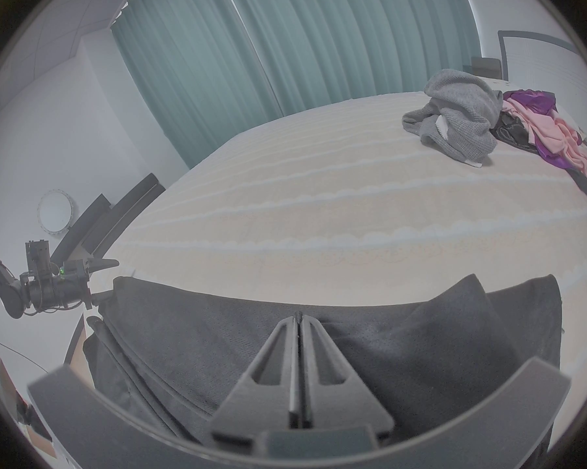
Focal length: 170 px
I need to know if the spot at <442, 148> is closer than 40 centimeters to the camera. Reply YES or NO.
YES.
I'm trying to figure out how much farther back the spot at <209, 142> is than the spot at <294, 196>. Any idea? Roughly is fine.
148 centimeters.
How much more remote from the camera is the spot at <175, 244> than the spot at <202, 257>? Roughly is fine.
6 centimeters.
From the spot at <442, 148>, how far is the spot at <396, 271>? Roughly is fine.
22 centimeters.
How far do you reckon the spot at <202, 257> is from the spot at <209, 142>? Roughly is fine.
205 centimeters.
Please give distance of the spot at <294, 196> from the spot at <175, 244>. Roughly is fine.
23 centimeters.
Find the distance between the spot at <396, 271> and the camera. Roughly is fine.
11 centimeters.
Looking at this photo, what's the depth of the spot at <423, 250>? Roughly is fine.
12 centimeters.
